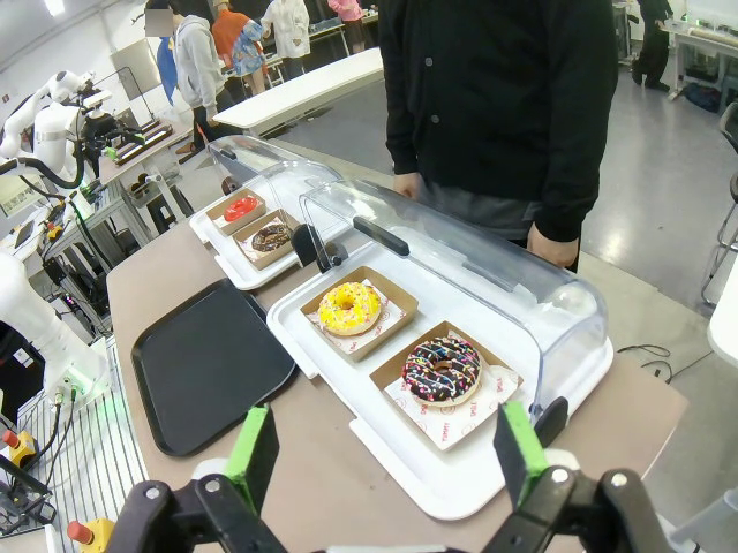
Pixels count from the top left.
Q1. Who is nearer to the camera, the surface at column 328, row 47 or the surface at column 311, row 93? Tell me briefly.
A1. The surface at column 311, row 93 is nearer the lens.

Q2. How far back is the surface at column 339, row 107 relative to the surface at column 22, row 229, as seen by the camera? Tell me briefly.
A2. by 6.7 feet

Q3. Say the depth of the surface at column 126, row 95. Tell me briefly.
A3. Its depth is about 14.0 feet.

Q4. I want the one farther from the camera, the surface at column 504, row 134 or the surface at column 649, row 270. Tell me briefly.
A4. The surface at column 649, row 270 is more distant.

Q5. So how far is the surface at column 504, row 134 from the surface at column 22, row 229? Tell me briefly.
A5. Estimated: 10.7 feet.

